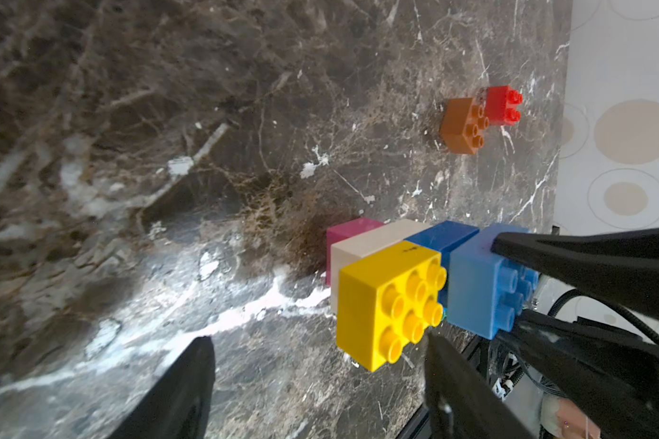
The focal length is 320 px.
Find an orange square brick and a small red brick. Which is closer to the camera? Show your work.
Orange square brick: at (463, 126), depth ≈ 24.4 cm
Small red brick: at (503, 103), depth ≈ 30.3 cm
Compare the depths: 24.4 < 30.3
Closer: orange square brick
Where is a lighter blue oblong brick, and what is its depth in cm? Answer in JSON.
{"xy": [479, 289], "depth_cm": 13.6}
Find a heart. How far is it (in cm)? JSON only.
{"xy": [364, 245], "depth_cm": 14.8}
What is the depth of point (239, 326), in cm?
14.3
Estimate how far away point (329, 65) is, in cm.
16.5
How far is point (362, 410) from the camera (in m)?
0.219
